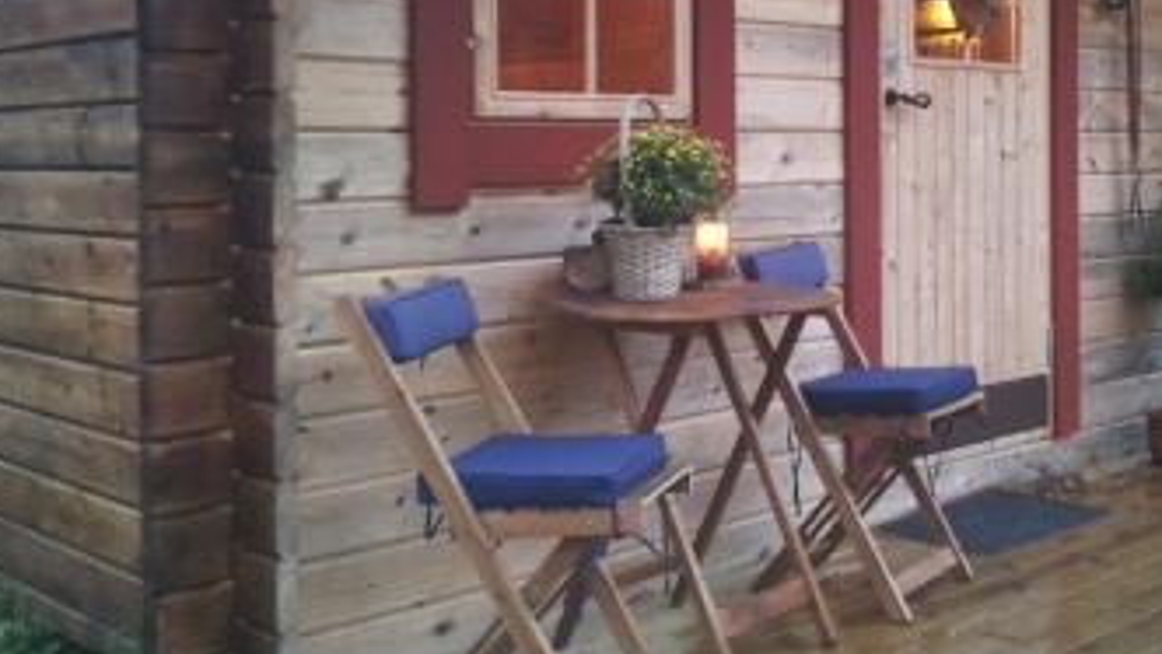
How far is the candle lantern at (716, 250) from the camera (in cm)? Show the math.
Edge pixels: (710, 218), (716, 281)
Physical size ~ 15.0 cm
Size in the image = sqrt((716 - 710)**2 + (281 - 218)**2) = 63 px
Focal length ~ 1490 px
Distance from the camera = focal length * physical size / size in the image = 1490 * 15.0 / 63 = 354.8 cm
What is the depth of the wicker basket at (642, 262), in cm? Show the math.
Edge pixels: (606, 262), (691, 262)
Physical size ~ 18.9 cm
Size in the image = 691 - 606 = 85 px
Distance from the camera = focal length * physical size / size in the image = 1490 * 18.9 / 85 = 331.3 cm
